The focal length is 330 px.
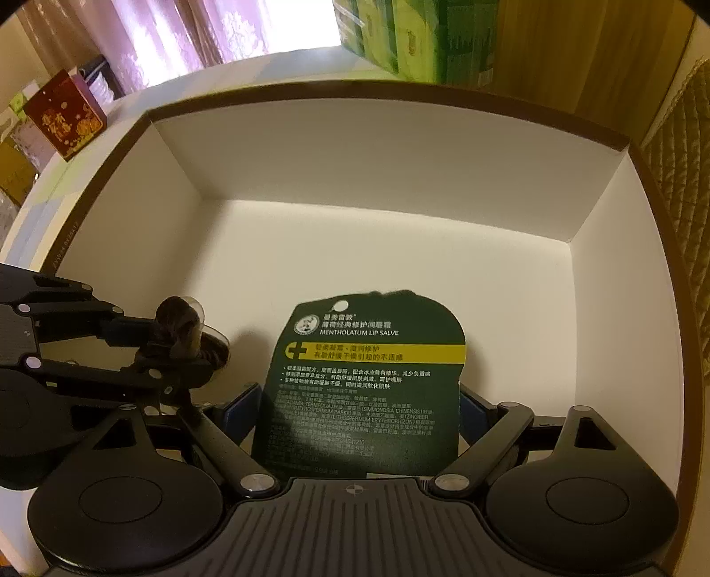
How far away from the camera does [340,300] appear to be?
0.517 feet

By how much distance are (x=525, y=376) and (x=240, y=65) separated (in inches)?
23.18

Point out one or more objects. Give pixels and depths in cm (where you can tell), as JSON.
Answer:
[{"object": "red gift box", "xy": [66, 115]}, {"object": "lip salve card", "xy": [368, 355], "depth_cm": 13.7}]

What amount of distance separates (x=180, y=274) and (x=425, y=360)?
0.23 m

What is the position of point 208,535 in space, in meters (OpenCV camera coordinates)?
(-0.024, 0.037, 0.041)

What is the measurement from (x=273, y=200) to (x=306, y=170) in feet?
0.18

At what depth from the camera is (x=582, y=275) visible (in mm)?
202

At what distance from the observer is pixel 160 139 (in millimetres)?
211

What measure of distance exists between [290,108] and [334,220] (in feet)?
0.33

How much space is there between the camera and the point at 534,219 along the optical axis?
21.8 cm

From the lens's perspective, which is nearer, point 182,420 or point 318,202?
point 182,420

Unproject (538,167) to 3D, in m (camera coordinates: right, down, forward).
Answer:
(0.117, -0.089, 0.174)

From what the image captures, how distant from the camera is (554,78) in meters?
0.39

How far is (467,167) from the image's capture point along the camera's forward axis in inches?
7.66

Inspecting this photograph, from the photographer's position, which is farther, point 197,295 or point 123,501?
point 197,295

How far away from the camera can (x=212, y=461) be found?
0.209 feet

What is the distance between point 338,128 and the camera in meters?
0.19

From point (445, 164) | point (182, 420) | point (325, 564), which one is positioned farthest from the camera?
point (445, 164)
